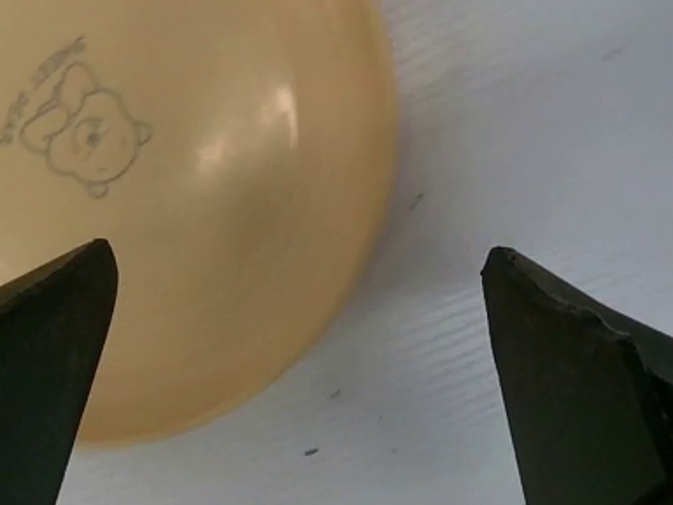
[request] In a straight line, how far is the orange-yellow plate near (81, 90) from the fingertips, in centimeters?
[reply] 11.9
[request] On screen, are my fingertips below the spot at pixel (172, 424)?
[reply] no
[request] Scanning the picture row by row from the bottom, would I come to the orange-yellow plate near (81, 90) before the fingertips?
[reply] no
